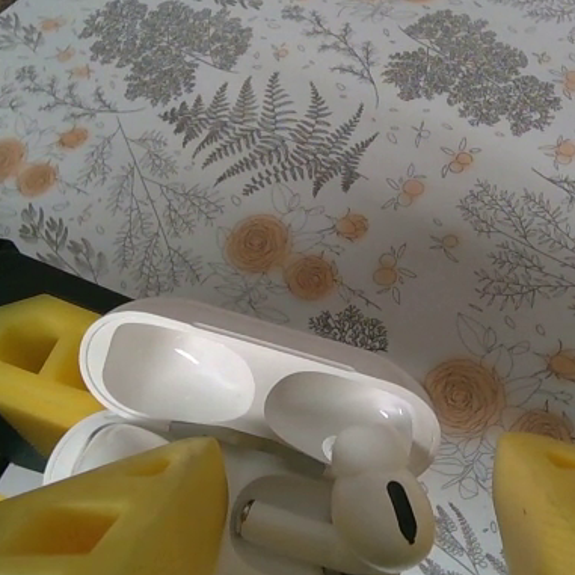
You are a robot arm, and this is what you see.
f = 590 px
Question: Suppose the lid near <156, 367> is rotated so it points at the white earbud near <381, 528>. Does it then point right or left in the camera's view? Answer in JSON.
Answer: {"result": "right"}

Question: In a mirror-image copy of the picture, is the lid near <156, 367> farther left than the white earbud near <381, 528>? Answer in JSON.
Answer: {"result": "no"}

